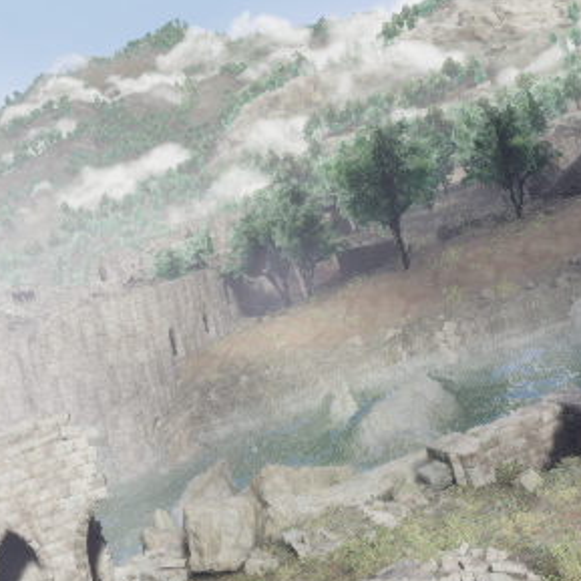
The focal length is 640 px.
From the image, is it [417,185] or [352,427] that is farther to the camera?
[417,185]

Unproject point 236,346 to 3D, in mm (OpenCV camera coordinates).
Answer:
(-4544, 4072, 52510)

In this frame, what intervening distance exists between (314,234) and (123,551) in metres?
32.6

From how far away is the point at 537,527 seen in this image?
17405 mm

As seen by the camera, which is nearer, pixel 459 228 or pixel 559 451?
pixel 559 451

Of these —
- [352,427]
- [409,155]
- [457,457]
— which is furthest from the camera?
[409,155]

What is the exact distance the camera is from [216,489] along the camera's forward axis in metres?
32.9

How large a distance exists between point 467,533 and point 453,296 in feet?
111

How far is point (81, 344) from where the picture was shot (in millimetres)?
48213

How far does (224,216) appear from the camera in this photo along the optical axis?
2997 inches

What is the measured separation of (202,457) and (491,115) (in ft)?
122

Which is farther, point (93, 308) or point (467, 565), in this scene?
point (93, 308)

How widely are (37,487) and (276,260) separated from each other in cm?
4138

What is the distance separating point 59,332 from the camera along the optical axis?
1919 inches

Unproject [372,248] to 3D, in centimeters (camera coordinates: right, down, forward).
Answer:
(804, -470, 6617)

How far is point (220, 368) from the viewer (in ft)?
167

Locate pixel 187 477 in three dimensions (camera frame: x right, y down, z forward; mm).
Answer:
(-6066, 10264, 38850)

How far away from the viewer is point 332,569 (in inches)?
738

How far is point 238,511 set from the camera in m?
21.6

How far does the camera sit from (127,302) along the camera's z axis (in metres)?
46.8

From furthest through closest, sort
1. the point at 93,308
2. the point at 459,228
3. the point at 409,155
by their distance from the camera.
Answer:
1. the point at 459,228
2. the point at 409,155
3. the point at 93,308

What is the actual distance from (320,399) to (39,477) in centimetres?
2402

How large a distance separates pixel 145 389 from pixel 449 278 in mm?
24454
